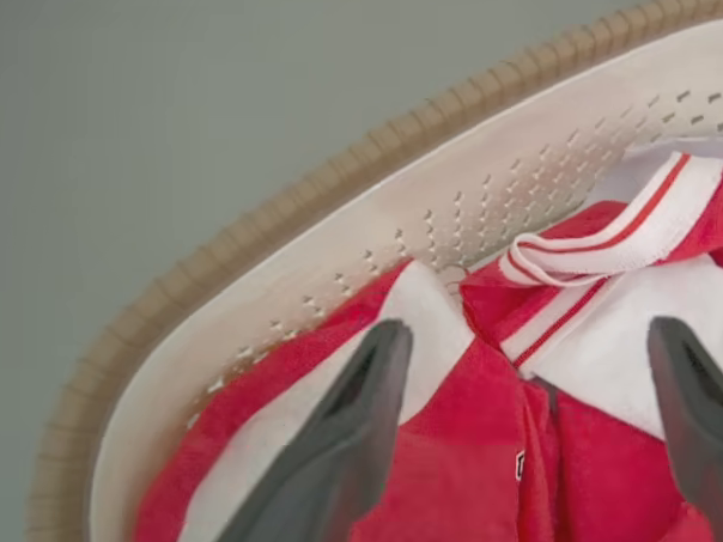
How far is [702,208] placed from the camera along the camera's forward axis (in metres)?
0.169

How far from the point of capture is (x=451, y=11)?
352mm

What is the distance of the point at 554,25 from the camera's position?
345 mm

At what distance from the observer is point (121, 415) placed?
0.179 m

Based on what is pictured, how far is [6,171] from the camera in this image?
1.123ft

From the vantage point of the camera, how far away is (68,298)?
1.060 feet

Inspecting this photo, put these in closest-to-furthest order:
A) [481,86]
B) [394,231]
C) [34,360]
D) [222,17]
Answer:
1. [481,86]
2. [394,231]
3. [34,360]
4. [222,17]

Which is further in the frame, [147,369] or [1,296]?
[1,296]

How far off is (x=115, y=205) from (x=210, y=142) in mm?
56

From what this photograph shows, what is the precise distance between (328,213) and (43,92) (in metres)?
0.235

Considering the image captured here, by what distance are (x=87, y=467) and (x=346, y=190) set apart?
0.333ft

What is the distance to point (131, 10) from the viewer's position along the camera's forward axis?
14.22 inches

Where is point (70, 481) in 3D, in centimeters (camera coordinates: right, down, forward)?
(-7.1, 5.3, 16.5)

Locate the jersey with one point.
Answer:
(454, 537)

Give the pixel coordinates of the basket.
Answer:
[466, 91]

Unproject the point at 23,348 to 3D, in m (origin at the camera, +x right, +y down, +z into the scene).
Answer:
(-0.156, 0.037, 0.319)

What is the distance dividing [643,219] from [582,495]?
0.089 m

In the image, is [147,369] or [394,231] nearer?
[147,369]

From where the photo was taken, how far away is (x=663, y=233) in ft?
0.557
